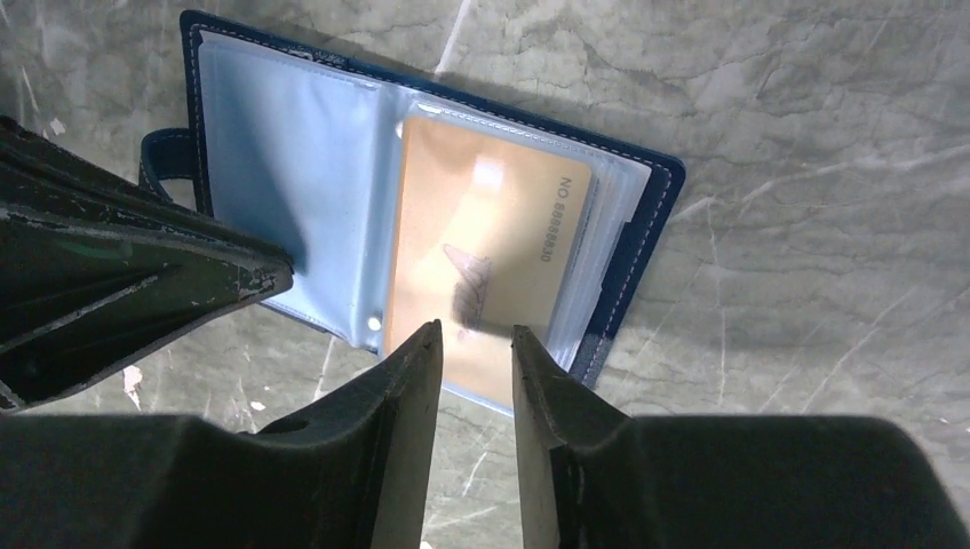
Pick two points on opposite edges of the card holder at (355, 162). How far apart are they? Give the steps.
Actual size ≈ 16.9 cm
Opposite edges: (143, 144), (631, 297)
Apparent size = √((631 − 143)² + (297 − 144)²) = 511 px
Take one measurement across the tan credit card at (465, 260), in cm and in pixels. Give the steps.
Actual size ≈ 5.3 cm
Opposite edges: (396, 241), (559, 288)
Apparent size = √((559 − 396)² + (288 − 241)²) = 170 px
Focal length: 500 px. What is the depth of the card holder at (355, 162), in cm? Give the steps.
Distance from the camera = focal length × actual size / apparent size = 500 × 16.9 / 511 = 16.5 cm
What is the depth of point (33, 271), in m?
0.127
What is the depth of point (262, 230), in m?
0.175
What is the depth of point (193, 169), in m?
0.177
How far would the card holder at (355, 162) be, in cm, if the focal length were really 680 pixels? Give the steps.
Distance from the camera = focal length × actual size / apparent size = 680 × 16.9 / 511 = 22.5 cm
